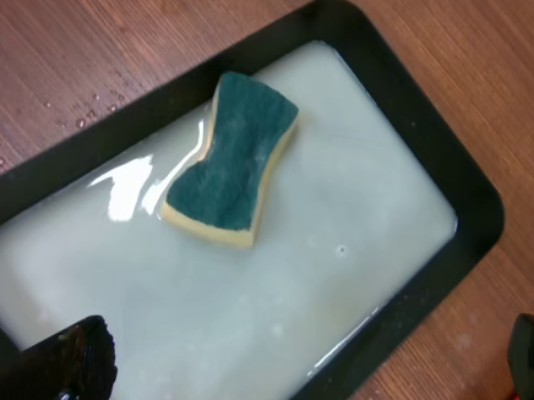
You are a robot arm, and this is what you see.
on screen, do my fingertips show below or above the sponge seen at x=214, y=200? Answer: Below
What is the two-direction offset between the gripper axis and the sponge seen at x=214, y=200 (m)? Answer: Left 0.05 metres / down 0.02 metres
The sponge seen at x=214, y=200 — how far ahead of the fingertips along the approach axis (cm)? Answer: 12 centimetres
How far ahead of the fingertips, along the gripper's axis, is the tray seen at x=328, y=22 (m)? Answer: 0.22 metres
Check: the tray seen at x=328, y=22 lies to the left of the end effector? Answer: No
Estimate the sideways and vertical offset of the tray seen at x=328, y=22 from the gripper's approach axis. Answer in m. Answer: Right 0.01 metres / up 0.06 metres
